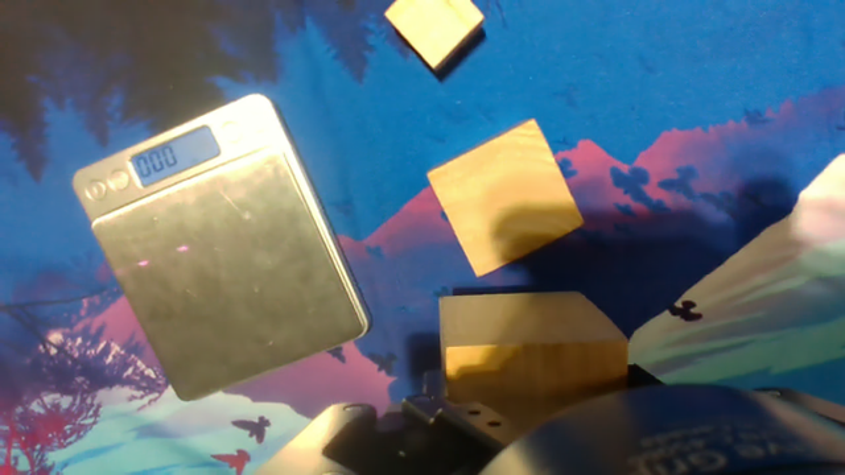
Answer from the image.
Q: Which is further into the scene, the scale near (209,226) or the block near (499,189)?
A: The scale.
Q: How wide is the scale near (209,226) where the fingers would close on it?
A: About 4 inches.
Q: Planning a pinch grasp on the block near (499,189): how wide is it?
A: About 2 inches.
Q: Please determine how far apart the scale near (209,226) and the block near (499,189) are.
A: About 6 inches.
